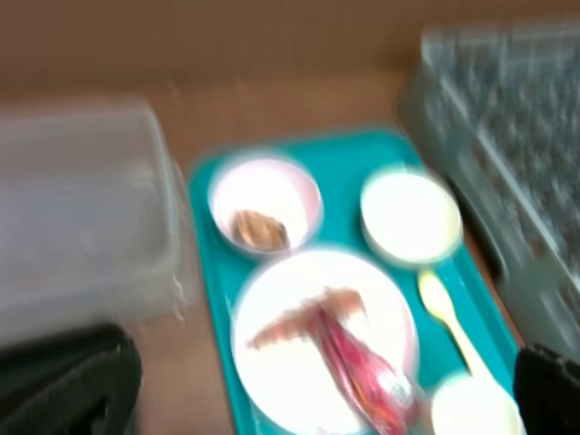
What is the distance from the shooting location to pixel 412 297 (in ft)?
1.437

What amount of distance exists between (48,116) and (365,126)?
381mm

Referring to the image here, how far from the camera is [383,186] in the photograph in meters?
0.468

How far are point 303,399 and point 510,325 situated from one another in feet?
0.837

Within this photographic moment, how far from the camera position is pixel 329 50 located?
0.581 meters

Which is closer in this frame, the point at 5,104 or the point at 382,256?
the point at 382,256

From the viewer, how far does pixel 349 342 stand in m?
0.371

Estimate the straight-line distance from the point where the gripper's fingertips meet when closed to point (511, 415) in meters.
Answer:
0.309

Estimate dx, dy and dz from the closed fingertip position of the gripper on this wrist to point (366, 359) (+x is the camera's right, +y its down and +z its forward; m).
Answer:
(0.065, 0.101, 0.273)

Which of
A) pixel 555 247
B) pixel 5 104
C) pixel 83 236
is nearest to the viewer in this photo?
pixel 555 247

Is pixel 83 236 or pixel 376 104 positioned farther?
pixel 376 104

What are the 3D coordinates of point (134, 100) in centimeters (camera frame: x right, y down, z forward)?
(-20.7, -15.7, 54.8)

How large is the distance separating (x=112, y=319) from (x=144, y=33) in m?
0.342

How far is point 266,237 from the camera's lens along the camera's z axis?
43.9 cm

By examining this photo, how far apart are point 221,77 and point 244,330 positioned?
1.222 ft

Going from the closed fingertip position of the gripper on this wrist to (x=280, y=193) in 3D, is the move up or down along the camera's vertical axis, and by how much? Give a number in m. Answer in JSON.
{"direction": "up", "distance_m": 0.062}

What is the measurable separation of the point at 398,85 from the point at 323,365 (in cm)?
44.5

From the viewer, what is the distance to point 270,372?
1.269ft

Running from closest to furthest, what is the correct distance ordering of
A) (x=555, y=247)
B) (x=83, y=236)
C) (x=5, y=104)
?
(x=555, y=247), (x=83, y=236), (x=5, y=104)

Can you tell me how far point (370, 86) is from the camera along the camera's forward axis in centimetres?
60.6

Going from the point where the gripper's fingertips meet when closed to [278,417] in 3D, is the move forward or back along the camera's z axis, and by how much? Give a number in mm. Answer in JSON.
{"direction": "forward", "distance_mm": 274}

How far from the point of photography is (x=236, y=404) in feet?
1.203

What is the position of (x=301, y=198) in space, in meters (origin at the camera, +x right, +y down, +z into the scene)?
(0.014, -0.022, 0.462)

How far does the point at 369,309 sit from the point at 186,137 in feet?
1.044

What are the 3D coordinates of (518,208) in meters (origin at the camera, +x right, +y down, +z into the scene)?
(0.253, -0.010, 0.411)

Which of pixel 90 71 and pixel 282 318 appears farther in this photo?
pixel 90 71

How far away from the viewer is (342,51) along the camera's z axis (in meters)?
0.589
